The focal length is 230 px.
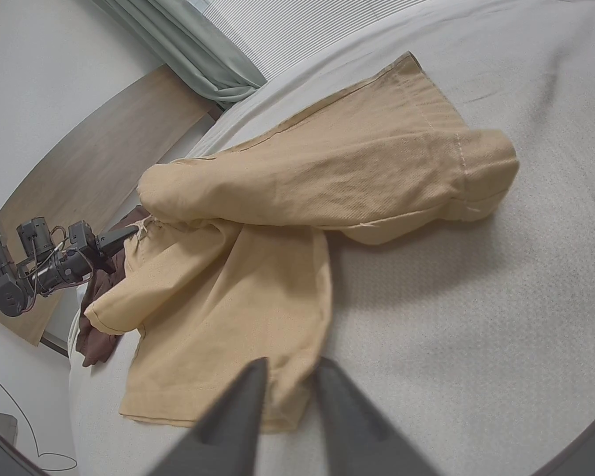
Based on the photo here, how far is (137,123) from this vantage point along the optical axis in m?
0.86

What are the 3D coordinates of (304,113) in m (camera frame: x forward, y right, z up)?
(0.278, 0.010, 0.163)

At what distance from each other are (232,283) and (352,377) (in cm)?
9.1

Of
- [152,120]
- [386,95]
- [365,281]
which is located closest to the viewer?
[365,281]

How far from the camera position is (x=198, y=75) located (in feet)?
3.23

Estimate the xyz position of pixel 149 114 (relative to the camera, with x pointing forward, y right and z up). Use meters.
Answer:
(0.907, -0.719, 0.605)

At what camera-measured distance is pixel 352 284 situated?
0.10 meters

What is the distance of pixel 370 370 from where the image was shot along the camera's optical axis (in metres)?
0.07

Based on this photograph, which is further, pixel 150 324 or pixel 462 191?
pixel 150 324

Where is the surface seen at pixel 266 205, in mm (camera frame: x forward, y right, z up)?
(107, -15, 16)

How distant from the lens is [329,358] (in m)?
0.09

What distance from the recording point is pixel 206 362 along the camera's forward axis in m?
0.11

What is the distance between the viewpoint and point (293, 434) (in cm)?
7.4

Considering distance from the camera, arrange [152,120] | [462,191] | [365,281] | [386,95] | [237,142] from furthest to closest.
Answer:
[152,120] → [237,142] → [386,95] → [365,281] → [462,191]

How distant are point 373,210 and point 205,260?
0.13 meters

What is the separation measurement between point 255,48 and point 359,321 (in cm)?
143.0

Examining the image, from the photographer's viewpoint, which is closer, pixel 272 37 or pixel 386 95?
pixel 386 95

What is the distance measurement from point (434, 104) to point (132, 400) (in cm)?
33.3

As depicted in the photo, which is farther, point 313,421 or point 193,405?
point 193,405

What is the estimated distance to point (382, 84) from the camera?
0.20 metres

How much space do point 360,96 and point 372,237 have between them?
7.94 inches

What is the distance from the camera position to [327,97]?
0.26 meters

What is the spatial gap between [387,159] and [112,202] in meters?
1.05
